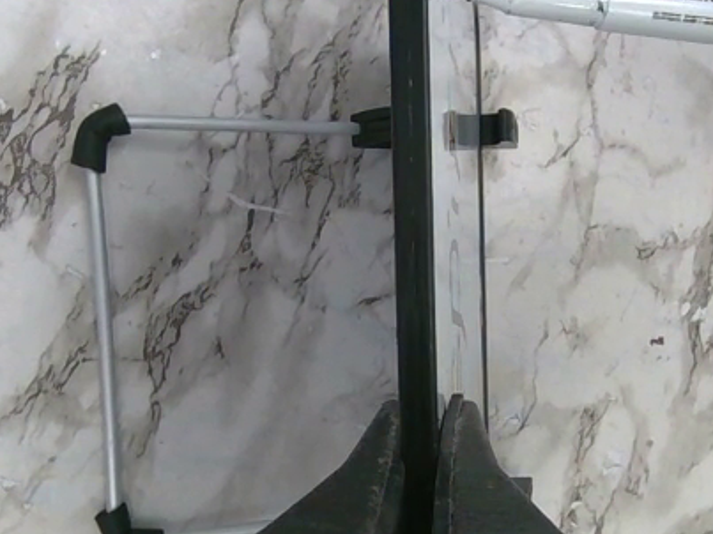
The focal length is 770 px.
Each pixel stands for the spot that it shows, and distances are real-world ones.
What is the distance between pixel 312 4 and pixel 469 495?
26.3cm

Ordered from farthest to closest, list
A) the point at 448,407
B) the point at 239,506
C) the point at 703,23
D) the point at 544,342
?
the point at 544,342 → the point at 239,506 → the point at 703,23 → the point at 448,407

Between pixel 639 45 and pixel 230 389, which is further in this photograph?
pixel 639 45

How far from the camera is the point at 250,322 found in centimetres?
30.4

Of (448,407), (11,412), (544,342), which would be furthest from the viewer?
(544,342)

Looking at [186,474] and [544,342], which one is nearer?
[186,474]

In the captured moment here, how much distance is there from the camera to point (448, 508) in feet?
0.289

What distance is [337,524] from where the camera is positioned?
3.32 inches

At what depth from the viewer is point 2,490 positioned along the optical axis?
27.2 centimetres

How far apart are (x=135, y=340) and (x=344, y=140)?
0.112 metres

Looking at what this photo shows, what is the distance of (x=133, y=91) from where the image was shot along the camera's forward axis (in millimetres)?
292

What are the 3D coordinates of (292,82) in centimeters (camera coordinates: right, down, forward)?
(-2.4, -7.2, 31.4)

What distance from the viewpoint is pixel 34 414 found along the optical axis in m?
0.276

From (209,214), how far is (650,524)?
26.6 cm

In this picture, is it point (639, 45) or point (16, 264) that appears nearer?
point (16, 264)

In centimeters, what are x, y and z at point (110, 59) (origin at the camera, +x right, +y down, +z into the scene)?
(-8.5, -7.2, 29.0)

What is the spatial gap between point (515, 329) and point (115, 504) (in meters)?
0.181

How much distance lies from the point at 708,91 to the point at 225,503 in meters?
0.318

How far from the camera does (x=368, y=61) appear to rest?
32.5cm

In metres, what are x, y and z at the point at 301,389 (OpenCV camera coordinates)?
(-0.021, 0.049, 0.310)

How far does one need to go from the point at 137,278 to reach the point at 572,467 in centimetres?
21.5

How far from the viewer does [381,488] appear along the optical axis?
0.313ft

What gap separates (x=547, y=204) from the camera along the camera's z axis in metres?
0.356
